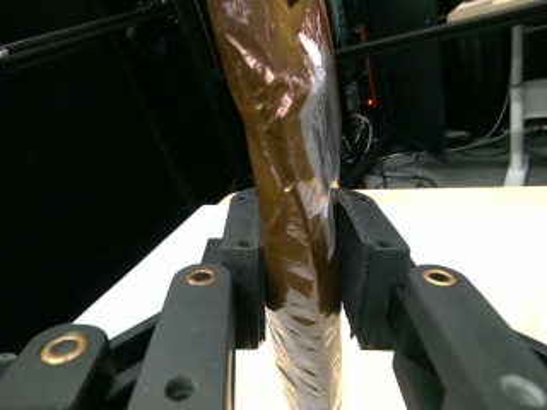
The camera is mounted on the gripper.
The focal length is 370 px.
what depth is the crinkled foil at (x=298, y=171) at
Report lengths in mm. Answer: 71
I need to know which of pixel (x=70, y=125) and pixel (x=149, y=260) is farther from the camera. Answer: pixel (x=70, y=125)
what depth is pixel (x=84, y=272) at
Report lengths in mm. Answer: 1162
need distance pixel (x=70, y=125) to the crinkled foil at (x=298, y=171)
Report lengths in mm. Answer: 1247
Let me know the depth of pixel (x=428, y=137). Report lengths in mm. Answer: 1680
